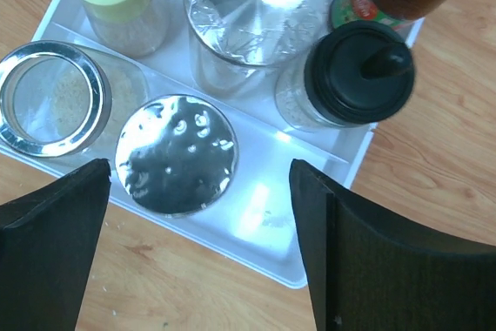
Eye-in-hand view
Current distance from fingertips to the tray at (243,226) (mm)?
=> 187mm
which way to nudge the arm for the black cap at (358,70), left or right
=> right
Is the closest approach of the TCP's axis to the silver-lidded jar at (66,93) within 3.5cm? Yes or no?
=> no
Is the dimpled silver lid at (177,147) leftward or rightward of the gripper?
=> left
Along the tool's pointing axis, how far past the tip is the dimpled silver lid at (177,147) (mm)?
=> 19mm
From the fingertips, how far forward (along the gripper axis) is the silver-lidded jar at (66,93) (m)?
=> 0.072m
